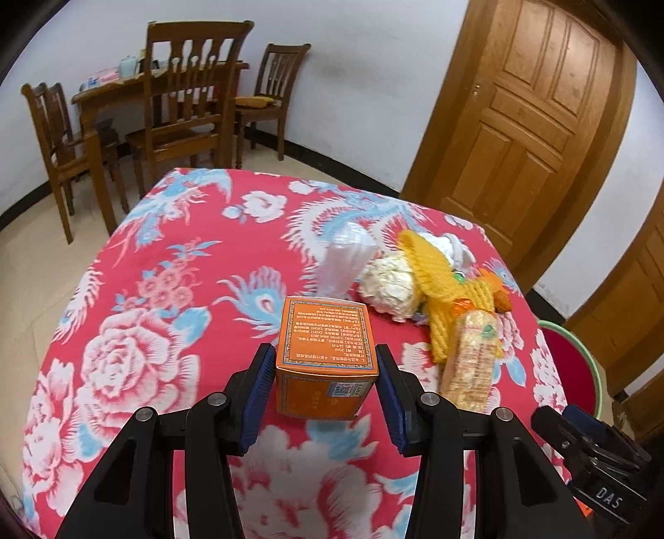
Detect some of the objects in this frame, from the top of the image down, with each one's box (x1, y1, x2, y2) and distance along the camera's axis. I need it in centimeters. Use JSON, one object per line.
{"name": "wooden chair", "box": [235, 44, 311, 168], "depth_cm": 127.7}
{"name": "clear plastic cup", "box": [316, 222, 378, 299], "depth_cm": 18.0}
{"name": "yellow knitted cloth", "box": [398, 230, 494, 363], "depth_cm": 19.8}
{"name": "packaged food bar", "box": [439, 310, 499, 413], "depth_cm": 16.8}

